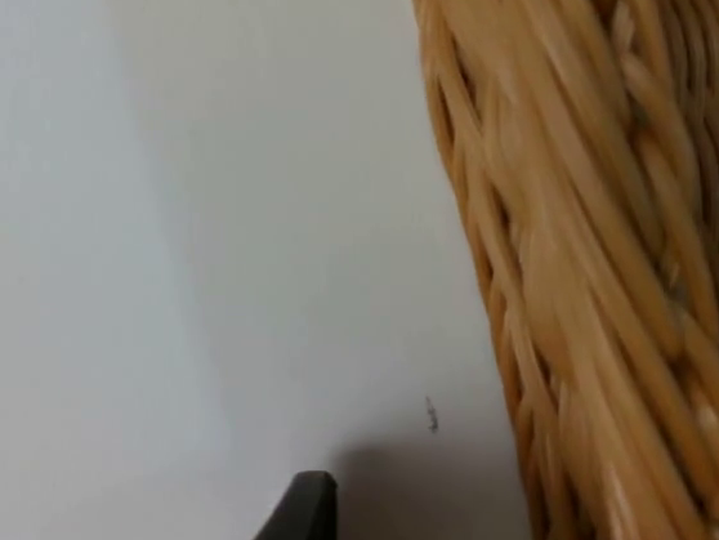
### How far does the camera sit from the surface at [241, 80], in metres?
0.134 metres

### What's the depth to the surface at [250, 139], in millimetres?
133 millimetres

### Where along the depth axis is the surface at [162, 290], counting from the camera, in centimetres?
12.7 centimetres

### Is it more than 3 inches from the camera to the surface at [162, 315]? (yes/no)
yes

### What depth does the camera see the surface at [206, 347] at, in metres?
0.128 metres

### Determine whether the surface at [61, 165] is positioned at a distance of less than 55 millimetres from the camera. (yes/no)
no

